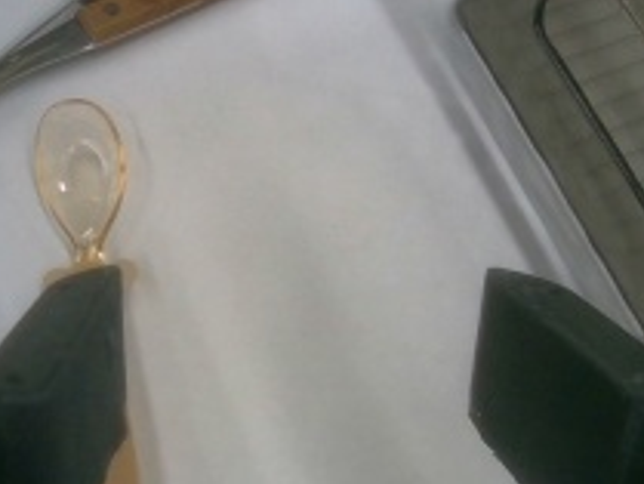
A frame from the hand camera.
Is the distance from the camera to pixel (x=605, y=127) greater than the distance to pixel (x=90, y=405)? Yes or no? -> Yes.
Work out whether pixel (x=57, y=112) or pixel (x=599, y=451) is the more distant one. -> Pixel (x=57, y=112).
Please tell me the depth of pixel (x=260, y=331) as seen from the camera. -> Approximately 202 millimeters.
